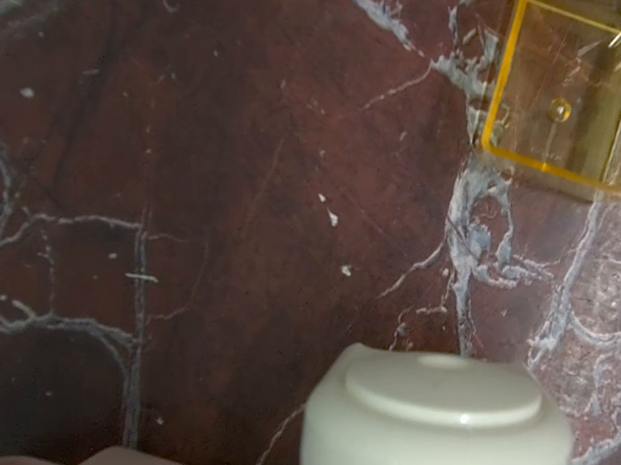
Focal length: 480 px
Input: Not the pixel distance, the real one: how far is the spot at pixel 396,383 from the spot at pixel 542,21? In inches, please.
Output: 4.7
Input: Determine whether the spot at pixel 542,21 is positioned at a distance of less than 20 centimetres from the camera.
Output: Yep
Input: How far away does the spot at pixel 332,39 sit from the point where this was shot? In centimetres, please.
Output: 15.4
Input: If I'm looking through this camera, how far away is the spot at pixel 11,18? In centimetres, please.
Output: 17.6
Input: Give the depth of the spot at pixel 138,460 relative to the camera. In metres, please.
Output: 0.152
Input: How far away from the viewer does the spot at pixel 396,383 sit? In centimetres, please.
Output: 7.2
